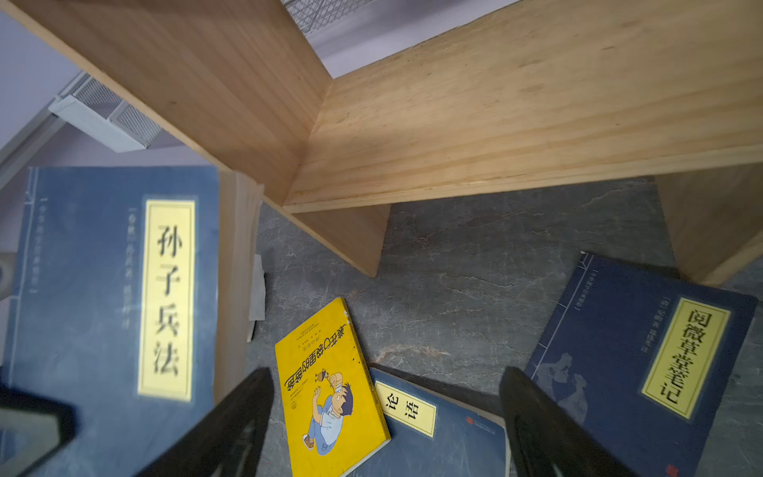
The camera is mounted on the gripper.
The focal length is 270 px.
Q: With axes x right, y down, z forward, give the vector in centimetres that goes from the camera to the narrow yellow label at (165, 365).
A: -10.8, 6.2, 13.1
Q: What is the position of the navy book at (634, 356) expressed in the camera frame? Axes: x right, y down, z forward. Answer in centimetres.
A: 23.8, 11.4, 25.5
